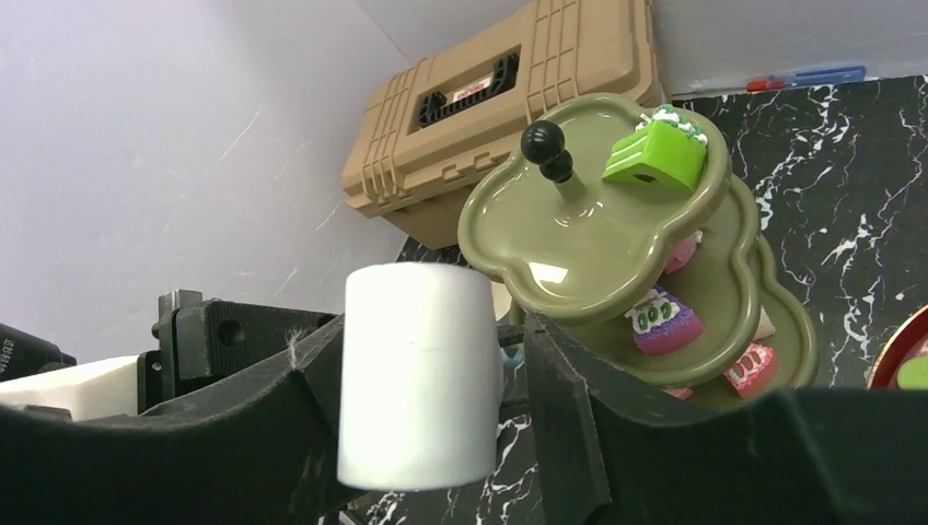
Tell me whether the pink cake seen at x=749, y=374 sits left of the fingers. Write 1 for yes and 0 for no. 0
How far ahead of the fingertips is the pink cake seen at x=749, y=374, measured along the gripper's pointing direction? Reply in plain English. The forward offset of the pink cake seen at x=749, y=374 from the gripper's fingertips along the gripper's axis is 0.112 m.
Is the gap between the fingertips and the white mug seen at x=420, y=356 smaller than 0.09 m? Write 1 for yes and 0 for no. 1
